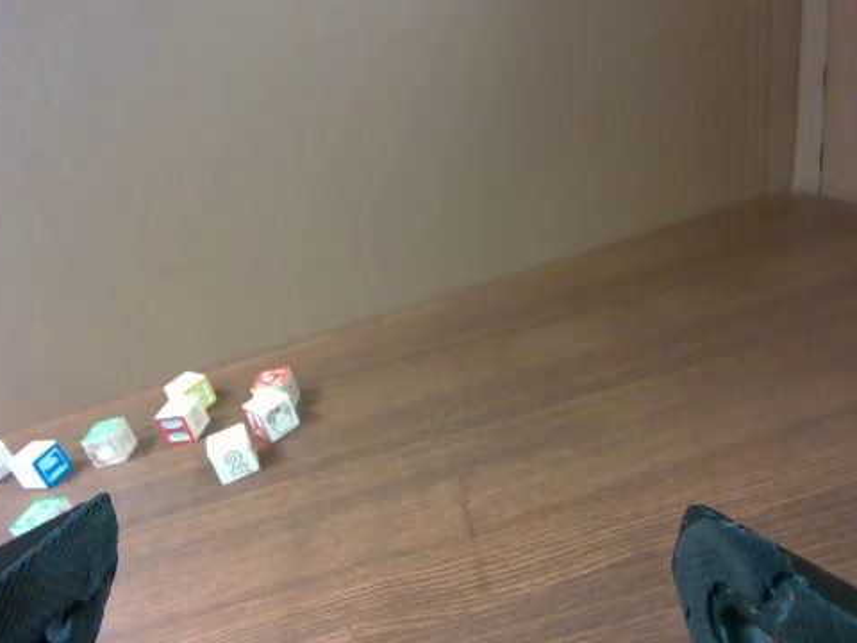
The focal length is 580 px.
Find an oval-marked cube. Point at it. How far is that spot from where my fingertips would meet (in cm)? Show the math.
Where the fingertips would meet: pixel (394, 533), depth: about 9.5 cm
Oval-marked cube: pixel (41, 465), depth: about 49.6 cm
Forward = object depth - fingertip depth = 49.6 - 9.5 = 40.1 cm
Right of the fingertips: about -30.5 cm
Down from the fingertips: about 9.0 cm
Total distance = sqrt(forward^2 + right^2 + down^2) = sqrt(40.1^2 + (-30.5)^2 + 9.0^2) = 51.2 cm
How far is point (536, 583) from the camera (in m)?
0.293
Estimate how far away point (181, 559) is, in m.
0.377
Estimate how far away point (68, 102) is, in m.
0.506
